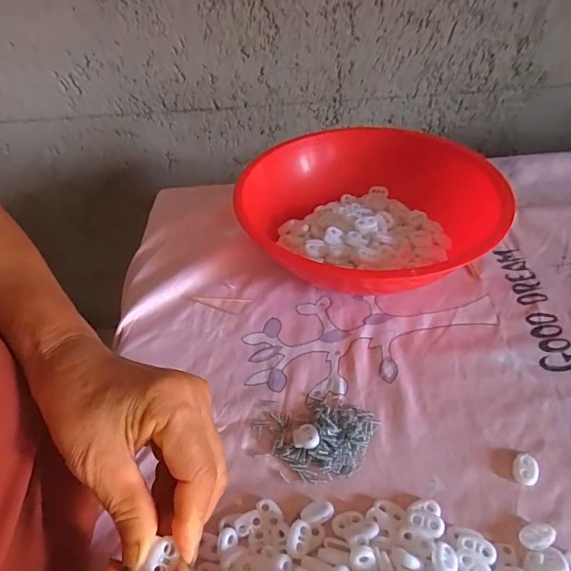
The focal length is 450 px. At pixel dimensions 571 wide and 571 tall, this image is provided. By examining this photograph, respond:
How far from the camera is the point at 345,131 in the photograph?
52.9cm

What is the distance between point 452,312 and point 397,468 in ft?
0.552

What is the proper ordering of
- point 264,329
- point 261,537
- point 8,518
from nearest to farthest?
1. point 8,518
2. point 261,537
3. point 264,329

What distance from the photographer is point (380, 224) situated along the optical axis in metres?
0.445

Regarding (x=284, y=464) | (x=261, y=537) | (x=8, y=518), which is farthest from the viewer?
(x=284, y=464)

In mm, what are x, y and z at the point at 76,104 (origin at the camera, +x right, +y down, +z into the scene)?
(-324, -276, 703)

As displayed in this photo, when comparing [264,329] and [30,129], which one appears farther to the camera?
[30,129]

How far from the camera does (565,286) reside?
17.61 inches

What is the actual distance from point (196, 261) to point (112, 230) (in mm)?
419

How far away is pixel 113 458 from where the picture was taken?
20.8cm

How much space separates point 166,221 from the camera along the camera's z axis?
53.6cm

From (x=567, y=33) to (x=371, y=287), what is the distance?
1.856ft

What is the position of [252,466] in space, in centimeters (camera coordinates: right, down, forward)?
(-2.5, 13.4, 31.6)

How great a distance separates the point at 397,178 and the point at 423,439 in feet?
0.982

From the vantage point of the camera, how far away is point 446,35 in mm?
691

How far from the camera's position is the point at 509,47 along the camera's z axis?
0.705 metres

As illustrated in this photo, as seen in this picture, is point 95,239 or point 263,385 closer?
point 263,385

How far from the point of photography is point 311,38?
66.9 centimetres

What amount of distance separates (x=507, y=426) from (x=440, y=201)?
0.241 meters

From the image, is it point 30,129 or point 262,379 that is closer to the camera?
point 262,379

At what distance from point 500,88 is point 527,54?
0.167ft

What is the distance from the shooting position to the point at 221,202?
22.03 inches

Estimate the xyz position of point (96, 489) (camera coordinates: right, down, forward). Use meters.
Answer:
(-0.094, 0.101, 0.205)
